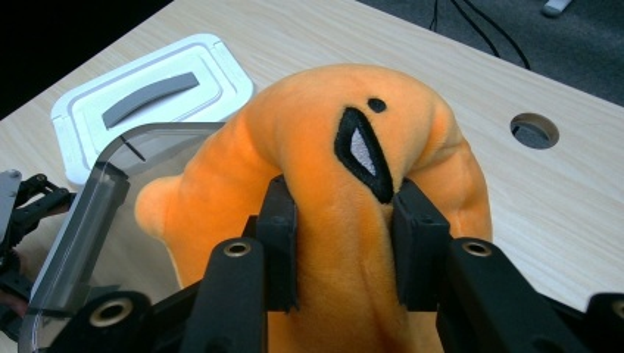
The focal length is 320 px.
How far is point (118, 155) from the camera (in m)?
0.22
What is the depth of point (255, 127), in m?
0.10
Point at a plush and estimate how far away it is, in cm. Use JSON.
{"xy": [349, 128], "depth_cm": 8.3}
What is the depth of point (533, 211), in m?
0.31
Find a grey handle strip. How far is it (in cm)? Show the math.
Position in the image: (180, 83)
Edges: (103, 118), (193, 74)
Apparent size = √((193 − 103)² + (118 − 74)²) = 100 px
Real size ≈ 12.6 cm
Depth = focal length × real size / apparent size = 320 × 12.6 / 100 = 40.3 cm
